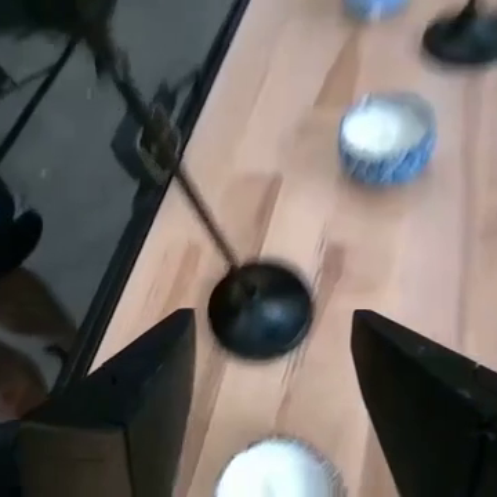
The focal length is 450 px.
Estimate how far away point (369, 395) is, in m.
0.094
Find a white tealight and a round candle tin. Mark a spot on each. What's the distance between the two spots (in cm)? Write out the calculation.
White tealight: pixel (275, 470), depth ≈ 21.1 cm
Round candle tin: pixel (388, 124), depth ≈ 29.4 cm
Difference across the image ≈ 20.4 cm
Depth difference = 29.4 - 21.1 = 8.3 cm
Distance = √(difference across the image² + depth difference²) = √(20.4² + 8.3²) = 22.0 cm
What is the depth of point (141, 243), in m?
0.346
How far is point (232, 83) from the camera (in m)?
0.414
